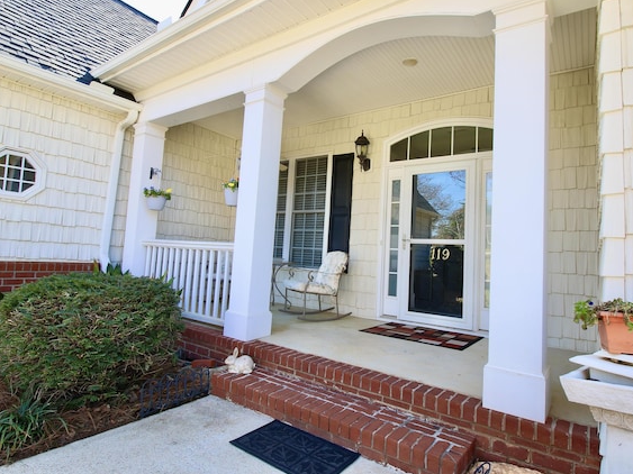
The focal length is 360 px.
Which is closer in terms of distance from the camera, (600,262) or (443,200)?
(600,262)

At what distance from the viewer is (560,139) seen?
11.1ft

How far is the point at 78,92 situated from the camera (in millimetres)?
4164

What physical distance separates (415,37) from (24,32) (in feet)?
14.3

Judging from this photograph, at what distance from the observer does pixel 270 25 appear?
3168 millimetres

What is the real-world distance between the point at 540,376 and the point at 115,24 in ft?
24.2

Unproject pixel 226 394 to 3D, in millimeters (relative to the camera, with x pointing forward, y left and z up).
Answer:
(2674, 658, -1162)

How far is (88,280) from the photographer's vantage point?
280cm

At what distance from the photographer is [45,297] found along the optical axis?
8.41 ft

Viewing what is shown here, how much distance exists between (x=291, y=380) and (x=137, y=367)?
111 centimetres

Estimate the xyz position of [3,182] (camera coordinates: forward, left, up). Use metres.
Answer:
(3.88, 3.28, 0.57)

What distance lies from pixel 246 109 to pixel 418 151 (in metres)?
2.11

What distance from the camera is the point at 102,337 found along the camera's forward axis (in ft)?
8.04

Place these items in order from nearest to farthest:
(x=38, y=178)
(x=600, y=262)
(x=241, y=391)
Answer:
(x=600, y=262), (x=241, y=391), (x=38, y=178)

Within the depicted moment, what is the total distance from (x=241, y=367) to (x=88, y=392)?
1.02 m

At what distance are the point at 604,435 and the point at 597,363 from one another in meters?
0.31

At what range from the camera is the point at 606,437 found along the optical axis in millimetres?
1375

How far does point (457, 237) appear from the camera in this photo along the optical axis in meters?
4.02

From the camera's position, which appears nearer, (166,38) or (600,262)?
(600,262)

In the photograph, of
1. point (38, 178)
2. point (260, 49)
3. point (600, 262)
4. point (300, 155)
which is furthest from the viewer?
point (300, 155)

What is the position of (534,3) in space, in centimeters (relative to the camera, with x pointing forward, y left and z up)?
(203, -126, 134)

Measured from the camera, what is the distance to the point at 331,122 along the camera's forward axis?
5099 mm

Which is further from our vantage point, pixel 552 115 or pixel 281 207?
pixel 281 207
